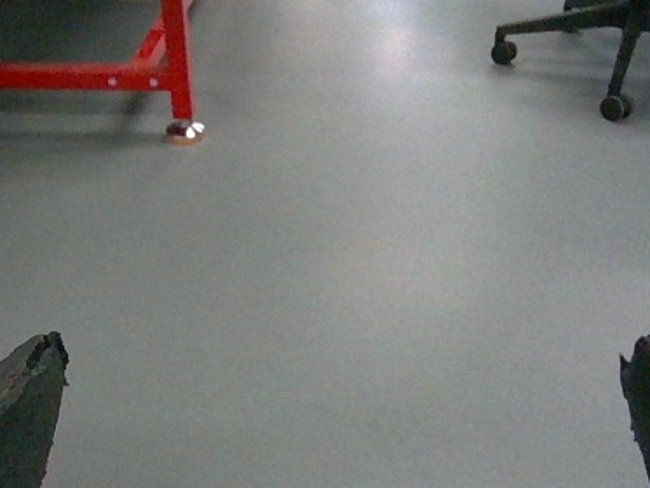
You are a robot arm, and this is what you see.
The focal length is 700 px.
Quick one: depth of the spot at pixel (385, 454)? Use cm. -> 81.9 cm
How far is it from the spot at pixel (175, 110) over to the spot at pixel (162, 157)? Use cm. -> 10.6 cm
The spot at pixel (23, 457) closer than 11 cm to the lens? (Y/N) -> Y
